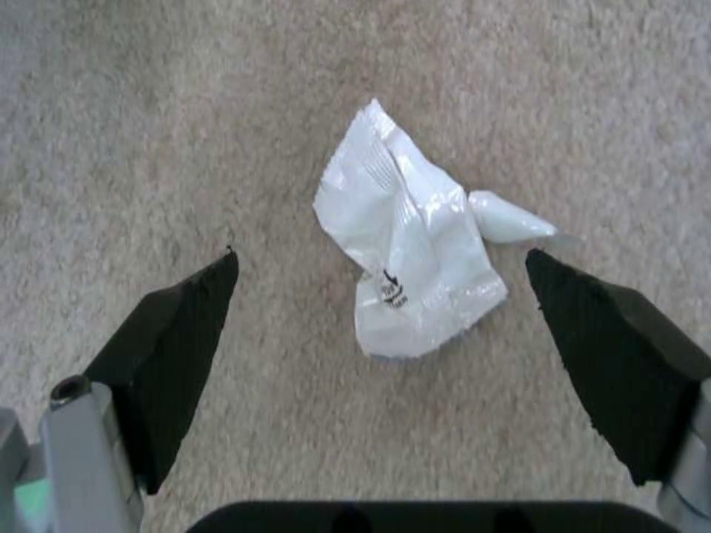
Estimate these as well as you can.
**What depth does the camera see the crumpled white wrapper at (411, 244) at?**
122 millimeters

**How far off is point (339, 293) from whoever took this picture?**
137 millimeters

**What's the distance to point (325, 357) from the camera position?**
135 millimeters

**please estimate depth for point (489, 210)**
123 millimeters

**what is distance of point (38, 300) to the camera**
146 millimeters

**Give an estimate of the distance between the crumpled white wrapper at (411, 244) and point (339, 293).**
32 millimeters

